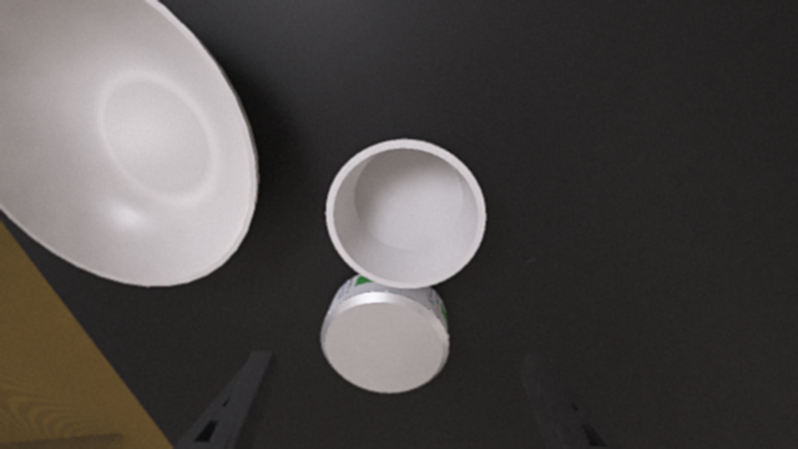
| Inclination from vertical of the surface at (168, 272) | 22 degrees |
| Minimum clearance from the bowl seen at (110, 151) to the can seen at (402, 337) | 6.7 centimeters |
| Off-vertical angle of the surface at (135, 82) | 89 degrees |
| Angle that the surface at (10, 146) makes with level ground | 56 degrees |
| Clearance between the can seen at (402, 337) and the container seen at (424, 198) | 0.9 centimeters |
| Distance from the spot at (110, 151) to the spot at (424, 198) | 20.1 centimeters |
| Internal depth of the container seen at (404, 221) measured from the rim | 3.3 centimeters |
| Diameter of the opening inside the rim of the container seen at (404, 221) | 7.7 centimeters |
